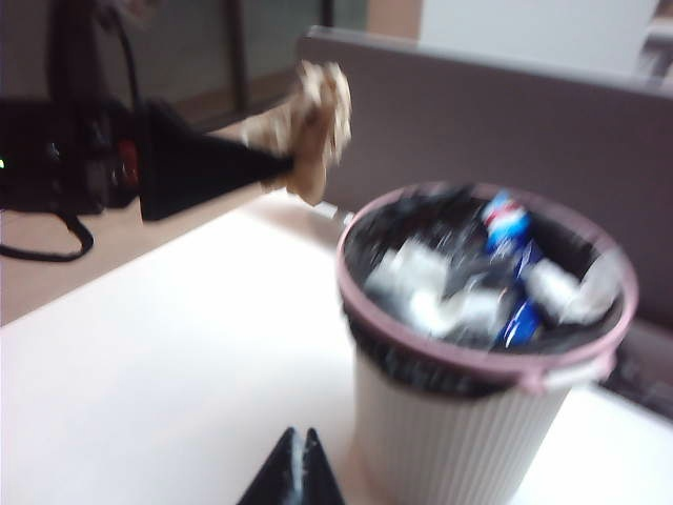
Q: Compute the depth difference, the spot at x=490, y=114 minus the spot at x=133, y=437. In inches, please. Roughly is fine. Format: JSON
A: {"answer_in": 4}
Q: Tell me how far into the scene the spot at x=561, y=311 sits, measured from the camera. In inches, please. Roughly is fine. Format: JSON
A: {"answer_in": 15}
Q: Let me know the depth of the spot at x=608, y=128. In inches, please. Roughly is fine. Format: JSON
A: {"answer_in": 24}
Q: Which of the spot at x=278, y=172 and the spot at x=346, y=310 is at the front, depth-wise? Format: JSON
A: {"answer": "spot at x=278, y=172"}
